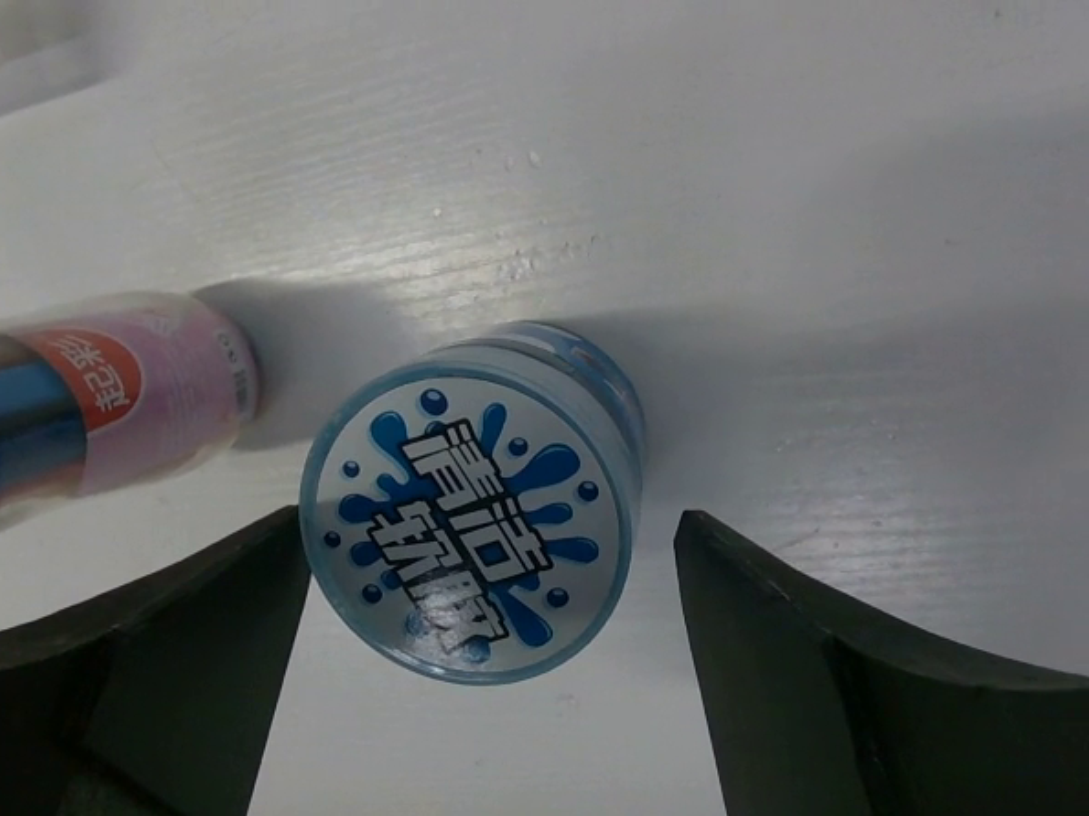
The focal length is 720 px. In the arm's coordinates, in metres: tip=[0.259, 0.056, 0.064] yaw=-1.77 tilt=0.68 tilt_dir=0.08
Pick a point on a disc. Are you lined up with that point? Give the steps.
Disc: pixel (463, 553)
Going straight down, the gripper lands at: (491, 526)
Error right in the image ≈ 0.000 m
Error up in the image ≈ 0.002 m
Image right, in the arm's axes = (cos(yaw), sin(yaw)) = (cos(-1.77), sin(-1.77)) = (-0.198, -0.980)
Image up, in the arm's axes = (-sin(yaw), cos(yaw)) = (0.980, -0.198)
Move = error right × image right + error up × image up = 0.000 × (-0.198, -0.980) + 0.002 × (0.980, -0.198) = (0.002, 0.000) m
Target = tip + move = (0.259, 0.056) + (0.002, 0.000) = (0.261, 0.056) m
Distance to move = √(0.002² + 0.000²) = 0.002 m
Lined up (within 0.02 m)? 0.002 < 0.02, so yes
